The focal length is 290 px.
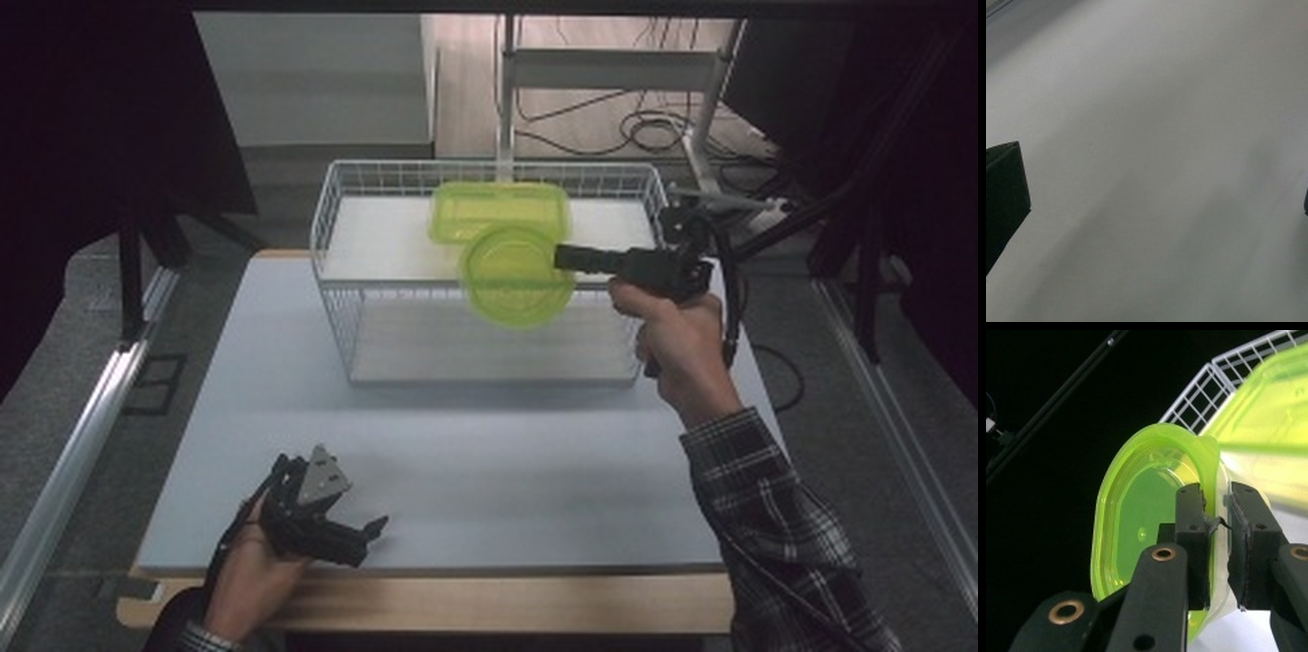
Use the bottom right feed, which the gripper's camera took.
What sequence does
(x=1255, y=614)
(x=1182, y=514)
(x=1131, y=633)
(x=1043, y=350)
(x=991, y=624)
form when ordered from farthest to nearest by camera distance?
(x=991, y=624)
(x=1043, y=350)
(x=1255, y=614)
(x=1182, y=514)
(x=1131, y=633)

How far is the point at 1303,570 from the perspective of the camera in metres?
0.06

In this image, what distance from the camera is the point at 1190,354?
1.25 meters

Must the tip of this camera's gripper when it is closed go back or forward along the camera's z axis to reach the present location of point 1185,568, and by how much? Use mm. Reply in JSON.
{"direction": "back", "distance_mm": 43}

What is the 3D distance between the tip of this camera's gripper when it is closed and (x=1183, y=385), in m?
1.26

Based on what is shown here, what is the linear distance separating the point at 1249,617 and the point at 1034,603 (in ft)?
3.42

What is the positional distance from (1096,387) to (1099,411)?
8.9 centimetres

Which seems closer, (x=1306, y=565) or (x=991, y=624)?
(x=1306, y=565)

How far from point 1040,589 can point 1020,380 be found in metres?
0.78

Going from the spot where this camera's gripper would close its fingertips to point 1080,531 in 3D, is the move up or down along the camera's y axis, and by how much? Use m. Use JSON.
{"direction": "down", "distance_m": 0.159}

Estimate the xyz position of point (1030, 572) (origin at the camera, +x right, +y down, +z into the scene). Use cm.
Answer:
(-43.6, 31.0, 118.6)

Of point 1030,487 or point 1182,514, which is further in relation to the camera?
point 1030,487

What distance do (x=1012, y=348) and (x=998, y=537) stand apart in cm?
65.4

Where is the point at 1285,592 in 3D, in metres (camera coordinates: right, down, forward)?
(0.033, 0.024, 0.065)

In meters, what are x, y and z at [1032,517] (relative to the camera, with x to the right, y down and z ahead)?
(-0.418, 0.097, 1.152)

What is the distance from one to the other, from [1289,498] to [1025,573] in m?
1.17

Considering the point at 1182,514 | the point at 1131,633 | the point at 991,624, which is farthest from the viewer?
the point at 991,624

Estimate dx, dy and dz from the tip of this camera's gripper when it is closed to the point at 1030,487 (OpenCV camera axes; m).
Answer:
(-0.440, -0.019, 1.021)

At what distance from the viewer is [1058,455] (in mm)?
1145

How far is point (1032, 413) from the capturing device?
1096mm

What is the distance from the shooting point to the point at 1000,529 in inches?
44.08

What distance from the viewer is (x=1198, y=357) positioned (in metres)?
1.27

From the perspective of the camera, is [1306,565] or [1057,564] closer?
[1306,565]

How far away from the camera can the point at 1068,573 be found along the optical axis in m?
1.24

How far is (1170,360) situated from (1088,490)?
0.64m

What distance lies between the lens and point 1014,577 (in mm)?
1168

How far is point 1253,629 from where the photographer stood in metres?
0.37
